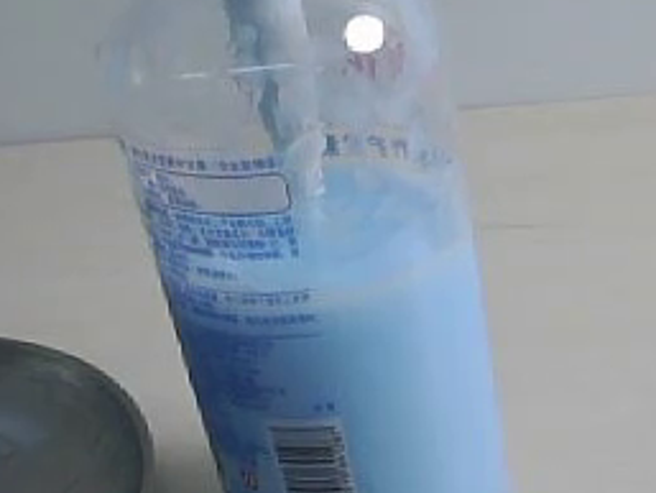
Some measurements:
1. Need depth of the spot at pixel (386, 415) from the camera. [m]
0.333
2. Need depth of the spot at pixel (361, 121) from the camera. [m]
0.303
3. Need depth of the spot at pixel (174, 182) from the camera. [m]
0.309
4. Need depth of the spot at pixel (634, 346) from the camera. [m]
0.465
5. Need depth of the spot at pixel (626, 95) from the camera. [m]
0.666
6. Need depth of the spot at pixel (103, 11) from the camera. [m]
0.697
